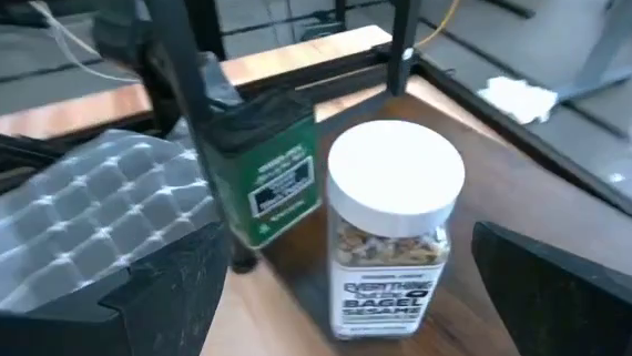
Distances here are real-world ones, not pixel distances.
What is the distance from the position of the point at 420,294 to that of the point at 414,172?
0.191ft

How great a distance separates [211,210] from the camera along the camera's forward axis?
33.7 centimetres

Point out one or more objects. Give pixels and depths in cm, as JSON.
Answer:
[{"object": "white-capped jar", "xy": [394, 229], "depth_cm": 11.1}, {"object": "green tin", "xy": [274, 173], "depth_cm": 19.4}]

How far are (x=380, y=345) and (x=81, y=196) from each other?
1.041ft

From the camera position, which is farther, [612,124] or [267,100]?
[612,124]

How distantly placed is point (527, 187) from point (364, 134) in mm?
181

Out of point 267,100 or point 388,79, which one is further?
point 388,79

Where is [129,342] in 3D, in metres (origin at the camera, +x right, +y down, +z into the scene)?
(-0.031, 0.027, 0.060)

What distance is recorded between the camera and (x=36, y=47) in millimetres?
2527

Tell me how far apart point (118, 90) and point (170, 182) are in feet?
1.041

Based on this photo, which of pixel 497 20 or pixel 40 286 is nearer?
pixel 40 286

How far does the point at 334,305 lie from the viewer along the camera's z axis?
158 millimetres

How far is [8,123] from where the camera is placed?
0.513m

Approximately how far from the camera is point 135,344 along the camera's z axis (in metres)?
0.062

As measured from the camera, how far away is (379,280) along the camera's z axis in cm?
13.5

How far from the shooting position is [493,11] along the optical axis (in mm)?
2739

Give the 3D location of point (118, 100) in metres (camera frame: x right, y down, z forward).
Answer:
(-0.301, -0.118, 0.546)

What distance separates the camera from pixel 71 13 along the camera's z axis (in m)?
2.469
